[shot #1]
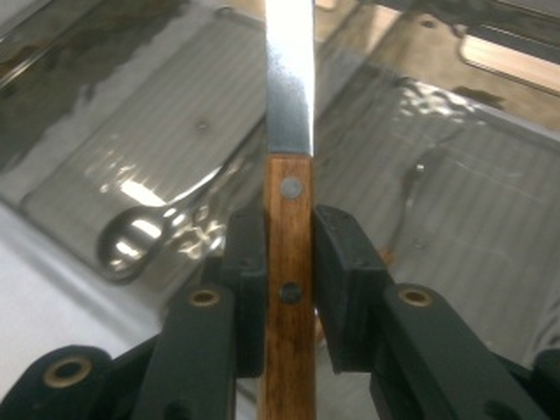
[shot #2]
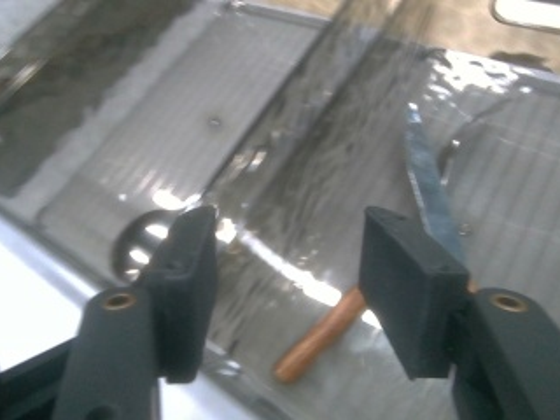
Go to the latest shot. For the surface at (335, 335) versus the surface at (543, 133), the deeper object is the surface at (543, 133).
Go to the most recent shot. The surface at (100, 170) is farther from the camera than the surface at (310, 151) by 8.9 centimetres.
